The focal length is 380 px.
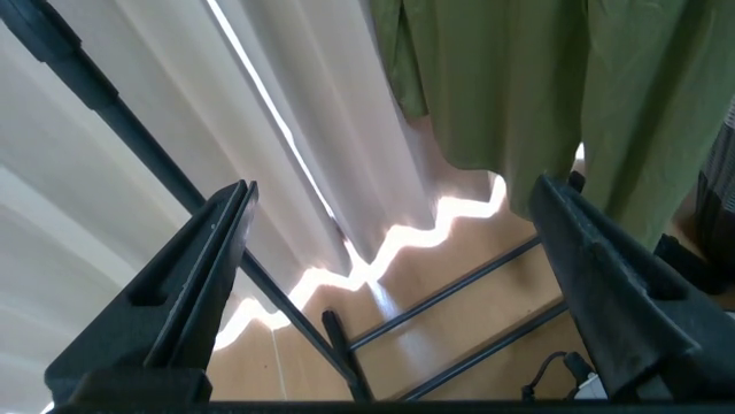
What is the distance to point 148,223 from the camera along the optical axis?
62.2cm

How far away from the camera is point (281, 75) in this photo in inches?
21.43

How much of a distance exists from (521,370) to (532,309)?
13.0cm

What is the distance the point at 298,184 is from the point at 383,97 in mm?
212

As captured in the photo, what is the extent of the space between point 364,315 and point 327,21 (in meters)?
0.639

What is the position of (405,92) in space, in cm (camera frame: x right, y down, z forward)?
(6.8, -18.4, 59.6)

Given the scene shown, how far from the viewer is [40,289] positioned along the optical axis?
65.4cm

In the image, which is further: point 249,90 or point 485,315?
point 485,315

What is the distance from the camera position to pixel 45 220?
56.5 cm

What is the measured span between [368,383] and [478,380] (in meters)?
0.228

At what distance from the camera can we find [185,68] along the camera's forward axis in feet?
1.618

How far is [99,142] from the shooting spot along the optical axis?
0.515 m

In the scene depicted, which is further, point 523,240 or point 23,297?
point 523,240

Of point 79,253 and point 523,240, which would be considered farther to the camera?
point 523,240

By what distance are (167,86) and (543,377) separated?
82.7cm

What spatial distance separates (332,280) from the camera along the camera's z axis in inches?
35.37

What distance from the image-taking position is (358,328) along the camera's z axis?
87.4 centimetres

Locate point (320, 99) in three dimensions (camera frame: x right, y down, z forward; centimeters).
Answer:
(-6.7, -17.1, 59.1)

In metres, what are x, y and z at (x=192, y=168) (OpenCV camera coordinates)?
(-0.278, -0.064, 0.605)

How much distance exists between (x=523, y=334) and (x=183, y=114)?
29.62 inches

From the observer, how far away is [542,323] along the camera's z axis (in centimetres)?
77.6
